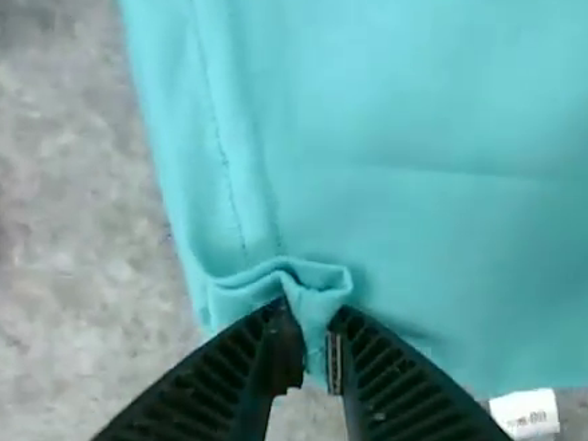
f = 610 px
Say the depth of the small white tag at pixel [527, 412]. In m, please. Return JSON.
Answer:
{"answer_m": 0.145}
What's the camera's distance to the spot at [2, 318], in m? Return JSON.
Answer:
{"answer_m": 0.146}
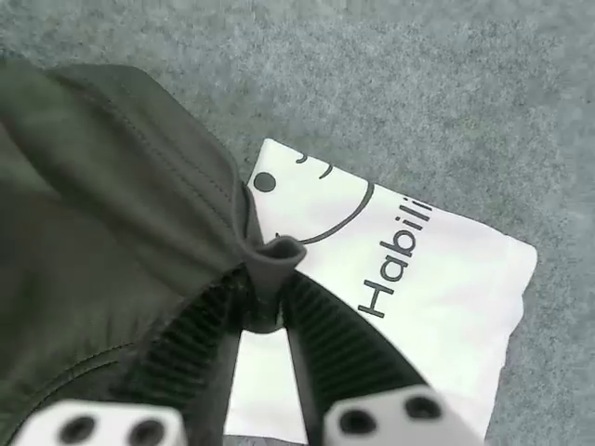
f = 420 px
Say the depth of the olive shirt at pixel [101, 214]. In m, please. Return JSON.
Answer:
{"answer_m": 0.191}
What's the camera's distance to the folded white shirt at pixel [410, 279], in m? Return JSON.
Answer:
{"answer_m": 0.227}
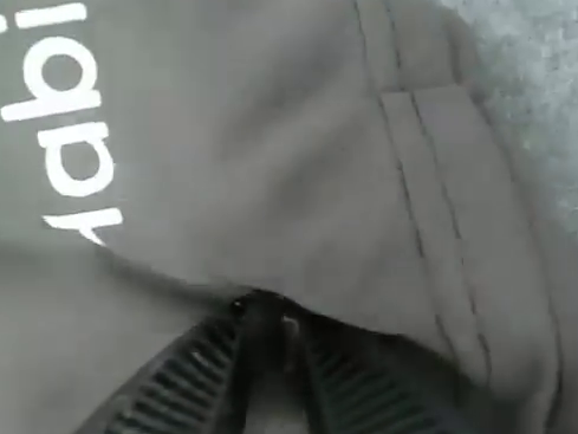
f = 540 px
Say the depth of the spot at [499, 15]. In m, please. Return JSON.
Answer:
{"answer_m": 0.128}
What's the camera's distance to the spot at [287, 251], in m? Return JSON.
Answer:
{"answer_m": 0.111}
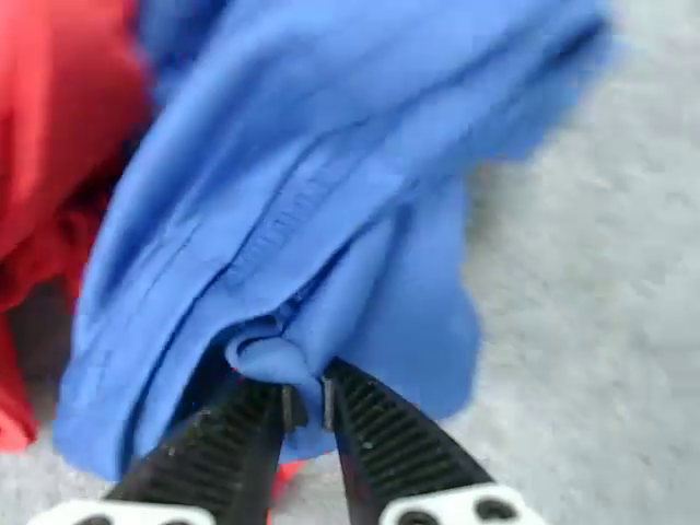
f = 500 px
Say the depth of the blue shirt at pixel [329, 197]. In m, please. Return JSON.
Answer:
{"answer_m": 0.111}
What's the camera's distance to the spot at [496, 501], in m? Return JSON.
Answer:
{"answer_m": 0.074}
